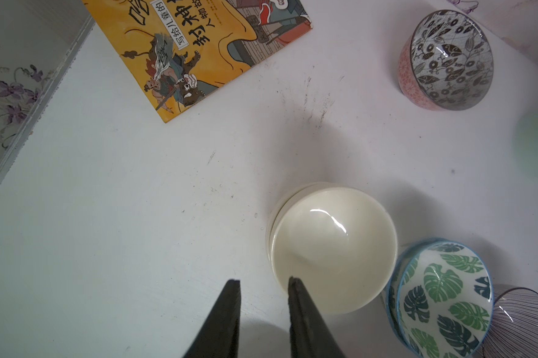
The range from the camera to the picture book is 25.1 centimeters.
Lining my fingers up with the picture book takes a sideways move of 8.2 centimeters left.
